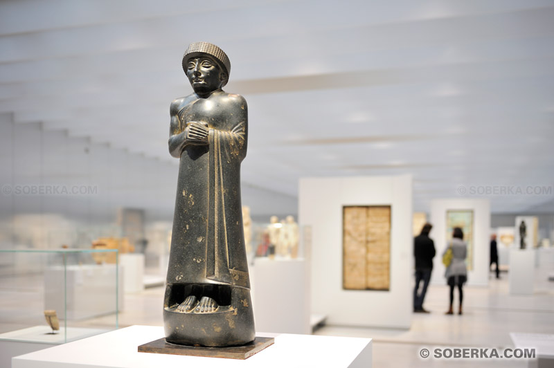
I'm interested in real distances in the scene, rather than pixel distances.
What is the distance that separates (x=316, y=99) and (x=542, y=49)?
4.17 metres

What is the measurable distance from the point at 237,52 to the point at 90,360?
565 cm

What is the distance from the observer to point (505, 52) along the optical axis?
294 inches

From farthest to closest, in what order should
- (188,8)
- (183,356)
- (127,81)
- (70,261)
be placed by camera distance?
(127,81) → (188,8) → (70,261) → (183,356)

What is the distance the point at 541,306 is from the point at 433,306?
265 centimetres

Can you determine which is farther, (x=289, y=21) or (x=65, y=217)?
(x=65, y=217)

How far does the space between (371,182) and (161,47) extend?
14.5 ft

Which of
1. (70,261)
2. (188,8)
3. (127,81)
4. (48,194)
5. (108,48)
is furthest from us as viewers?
(48,194)

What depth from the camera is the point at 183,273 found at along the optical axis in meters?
2.97

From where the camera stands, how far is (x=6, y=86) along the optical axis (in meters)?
10.2

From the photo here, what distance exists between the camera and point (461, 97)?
33.1 feet

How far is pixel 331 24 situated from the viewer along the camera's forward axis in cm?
636

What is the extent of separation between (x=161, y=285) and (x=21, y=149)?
231 inches

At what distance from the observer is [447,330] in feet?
30.5

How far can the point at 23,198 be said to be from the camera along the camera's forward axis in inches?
546

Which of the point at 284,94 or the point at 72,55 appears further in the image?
the point at 284,94

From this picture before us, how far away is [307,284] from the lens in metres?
7.98

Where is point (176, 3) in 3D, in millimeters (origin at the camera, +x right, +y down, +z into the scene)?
(-1102, -1994, 6051)

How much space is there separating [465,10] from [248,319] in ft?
14.6

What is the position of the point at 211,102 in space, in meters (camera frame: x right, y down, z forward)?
(-0.38, -0.47, 3.15)

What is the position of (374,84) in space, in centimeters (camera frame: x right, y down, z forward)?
(166, -168, 929)

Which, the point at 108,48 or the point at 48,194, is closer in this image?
the point at 108,48

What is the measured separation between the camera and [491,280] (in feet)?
66.6
